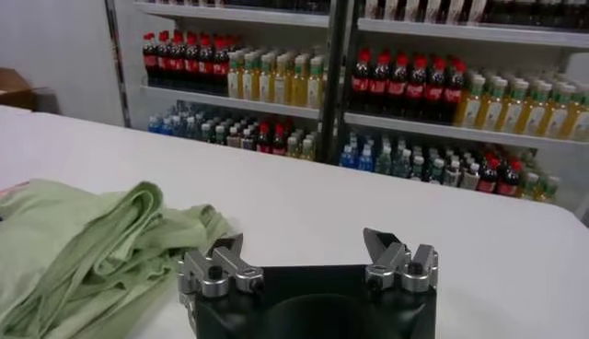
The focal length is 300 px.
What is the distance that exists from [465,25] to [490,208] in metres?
0.879

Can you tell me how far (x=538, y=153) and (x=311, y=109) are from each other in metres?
1.056

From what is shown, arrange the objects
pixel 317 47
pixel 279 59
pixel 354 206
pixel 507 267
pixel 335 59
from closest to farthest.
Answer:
pixel 507 267, pixel 354 206, pixel 335 59, pixel 279 59, pixel 317 47

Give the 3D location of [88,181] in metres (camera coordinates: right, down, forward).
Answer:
(-0.351, 0.010, 0.508)

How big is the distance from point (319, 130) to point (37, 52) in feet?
8.113

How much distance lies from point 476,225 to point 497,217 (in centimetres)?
5.2

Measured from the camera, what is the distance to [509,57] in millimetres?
1339

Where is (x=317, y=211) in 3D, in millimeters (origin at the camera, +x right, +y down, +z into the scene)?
(31, 56, 471)

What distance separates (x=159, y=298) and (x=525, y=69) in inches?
65.83

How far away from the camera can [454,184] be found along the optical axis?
1.267m

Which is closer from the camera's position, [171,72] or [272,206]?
[272,206]

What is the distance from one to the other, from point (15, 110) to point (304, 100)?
3.097 feet

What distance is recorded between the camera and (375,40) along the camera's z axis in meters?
1.401

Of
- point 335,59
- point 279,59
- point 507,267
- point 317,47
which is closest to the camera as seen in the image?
point 507,267

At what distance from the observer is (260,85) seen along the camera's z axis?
4.367 feet

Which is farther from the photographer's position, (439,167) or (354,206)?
(439,167)

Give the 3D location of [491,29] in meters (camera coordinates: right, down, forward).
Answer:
(0.678, -0.503, 1.043)

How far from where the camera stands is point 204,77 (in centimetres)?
138.9

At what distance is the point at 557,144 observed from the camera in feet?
3.653

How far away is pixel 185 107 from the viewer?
1700mm

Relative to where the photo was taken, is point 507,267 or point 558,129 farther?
point 558,129

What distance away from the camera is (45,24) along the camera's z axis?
7.224 ft

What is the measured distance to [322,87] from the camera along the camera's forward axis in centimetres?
116.9
